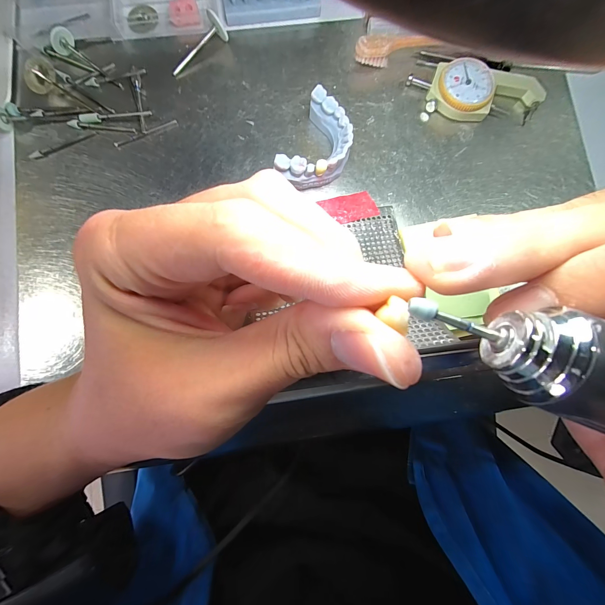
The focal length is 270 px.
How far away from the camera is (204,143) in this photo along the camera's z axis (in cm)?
19.1

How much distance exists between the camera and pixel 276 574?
191mm

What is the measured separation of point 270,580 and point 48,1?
0.438m

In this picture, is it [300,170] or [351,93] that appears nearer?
[300,170]

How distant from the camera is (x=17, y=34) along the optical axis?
19.6cm

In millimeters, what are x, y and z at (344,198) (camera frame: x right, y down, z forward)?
(28, -70, 186)

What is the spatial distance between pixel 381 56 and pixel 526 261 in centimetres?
20.7

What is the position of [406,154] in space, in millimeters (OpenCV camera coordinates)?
(74, -105, 194)

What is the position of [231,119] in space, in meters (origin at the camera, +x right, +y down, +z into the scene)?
(-0.050, -0.129, 0.193)

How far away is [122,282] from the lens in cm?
7.3

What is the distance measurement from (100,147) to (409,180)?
8.41 inches

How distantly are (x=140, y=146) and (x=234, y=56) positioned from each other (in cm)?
9.6

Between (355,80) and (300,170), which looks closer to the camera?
(300,170)

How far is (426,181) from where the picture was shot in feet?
0.632

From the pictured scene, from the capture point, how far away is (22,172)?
18.4cm

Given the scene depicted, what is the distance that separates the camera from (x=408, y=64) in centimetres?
20.3

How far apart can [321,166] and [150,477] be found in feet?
1.226

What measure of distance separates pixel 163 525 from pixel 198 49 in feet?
1.330

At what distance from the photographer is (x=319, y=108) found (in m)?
0.181

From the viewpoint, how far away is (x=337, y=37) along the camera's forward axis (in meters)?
0.204
